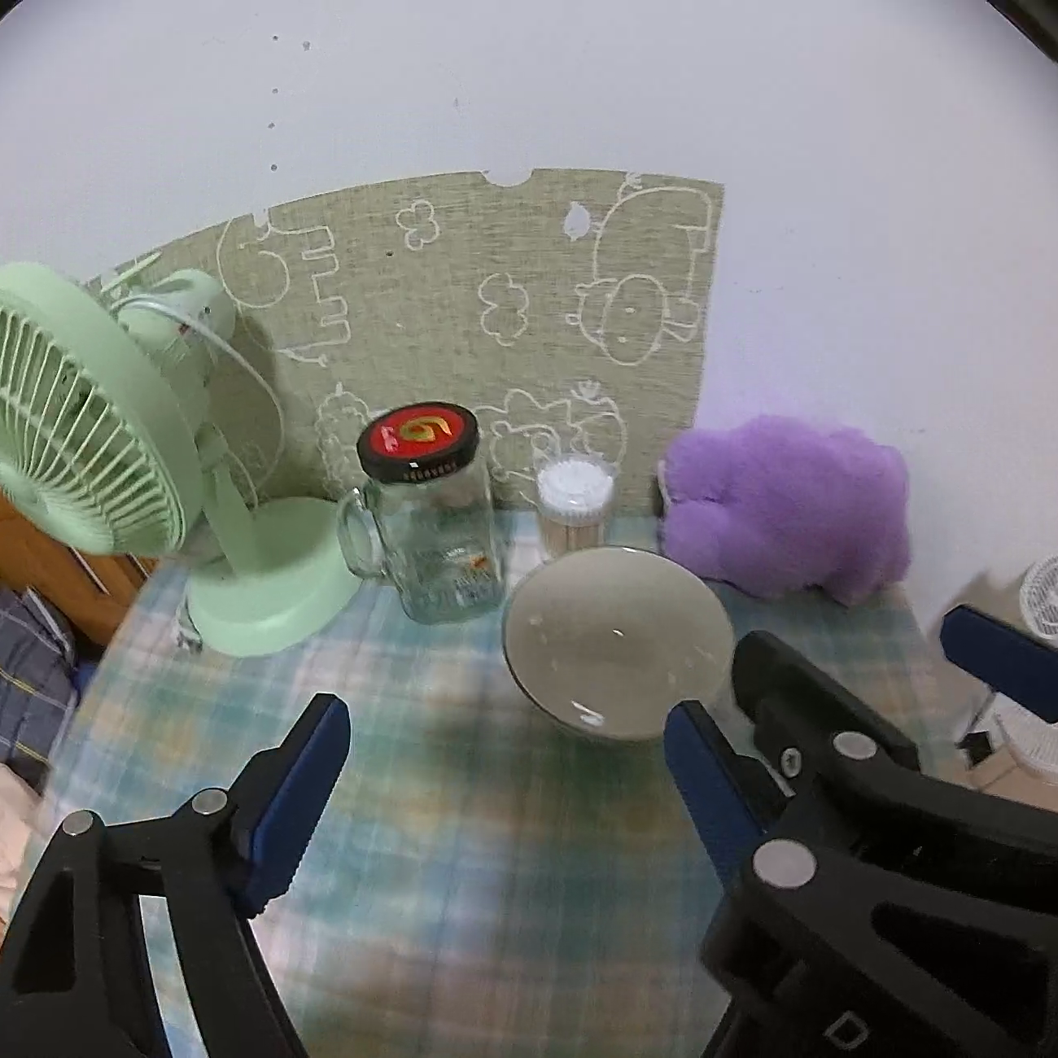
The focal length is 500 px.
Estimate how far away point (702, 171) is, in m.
0.22
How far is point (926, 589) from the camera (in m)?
0.45
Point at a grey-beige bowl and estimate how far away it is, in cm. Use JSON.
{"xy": [617, 640], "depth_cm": 30.0}
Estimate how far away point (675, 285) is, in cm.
28.8
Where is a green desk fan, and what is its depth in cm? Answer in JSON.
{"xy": [92, 456], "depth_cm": 16.6}
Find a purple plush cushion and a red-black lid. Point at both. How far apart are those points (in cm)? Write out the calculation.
Purple plush cushion: pixel (792, 509), depth ~ 30.8 cm
Red-black lid: pixel (420, 437), depth ~ 27.1 cm
Difference across the image ~ 25.1 cm
Depth difference = 30.8 - 27.1 = 3.7 cm
Distance = sqrt(difference across the image**2 + depth difference**2) = sqrt(25.1**2 + 3.7**2) = 25.4 cm
